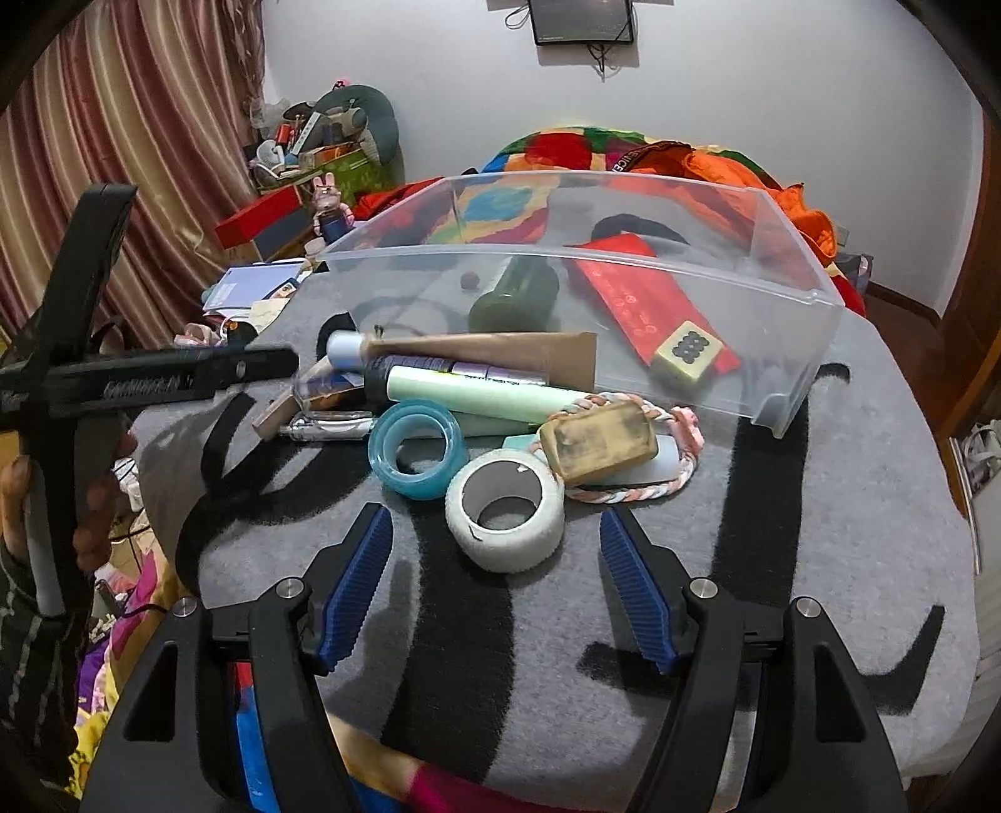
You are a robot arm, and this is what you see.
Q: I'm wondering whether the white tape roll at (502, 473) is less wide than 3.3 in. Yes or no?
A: Yes.
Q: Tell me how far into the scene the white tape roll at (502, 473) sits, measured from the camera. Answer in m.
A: Roughly 0.133 m.
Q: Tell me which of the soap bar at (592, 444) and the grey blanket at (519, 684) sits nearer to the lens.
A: The grey blanket, by the look of it.
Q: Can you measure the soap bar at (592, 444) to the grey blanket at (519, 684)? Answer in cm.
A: Roughly 8.5 cm in a straight line.
